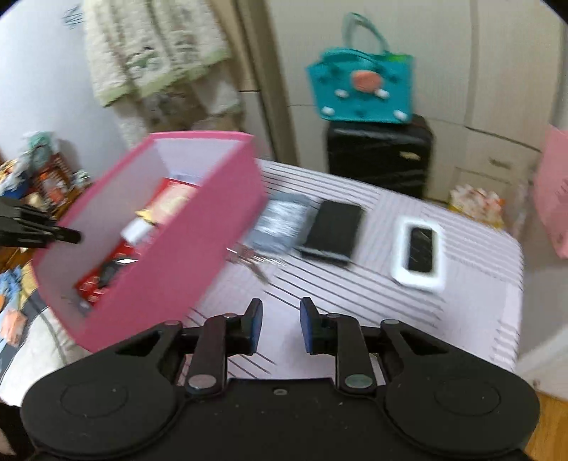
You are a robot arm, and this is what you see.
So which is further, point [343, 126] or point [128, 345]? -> point [343, 126]
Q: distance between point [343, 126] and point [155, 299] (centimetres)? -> 74.6 centimetres
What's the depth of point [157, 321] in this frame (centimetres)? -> 23.7 centimetres
